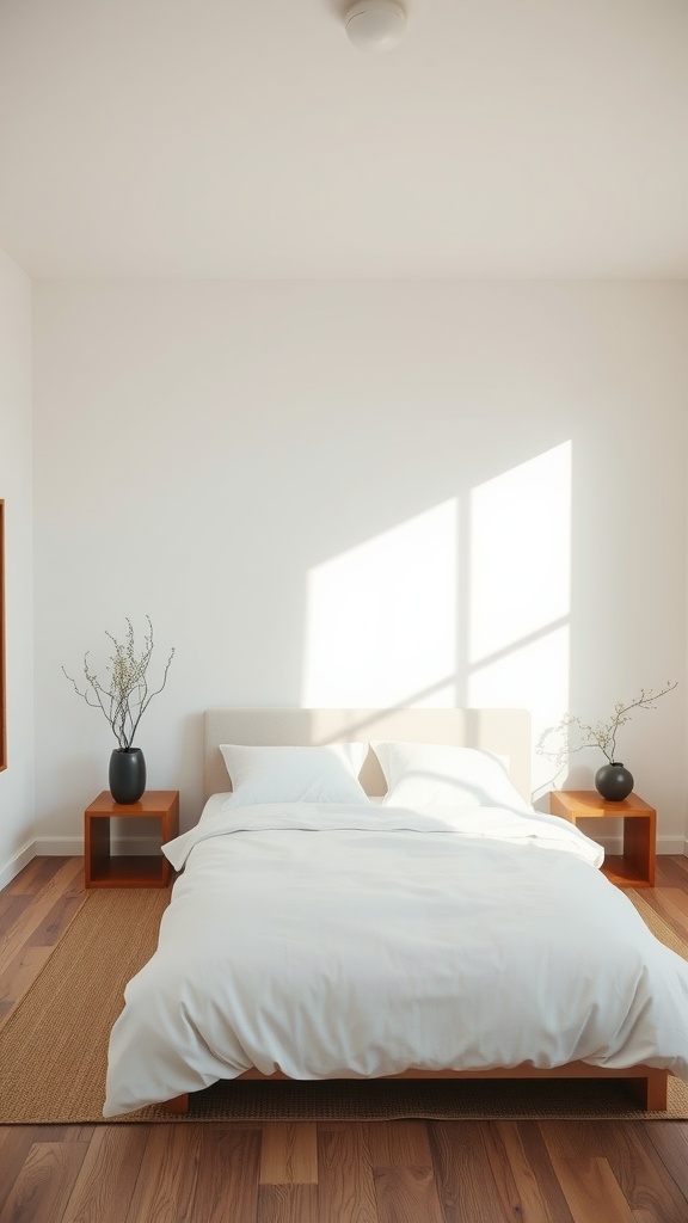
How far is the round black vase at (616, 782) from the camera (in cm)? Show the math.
Endpoints: (614, 761), (614, 803)
Real size ~ 19.5 cm
Apparent size = 803 - 761 = 42 px
Focal length ~ 950 px
Depth = focal length * real size / apparent size = 950 * 19.5 / 42 = 441.1 cm
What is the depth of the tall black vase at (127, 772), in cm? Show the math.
Endpoints: (127, 747), (127, 805)
Real size ~ 26.9 cm
Apparent size = 805 - 747 = 58 px
Depth = focal length * real size / apparent size = 950 * 26.9 / 58 = 440.6 cm
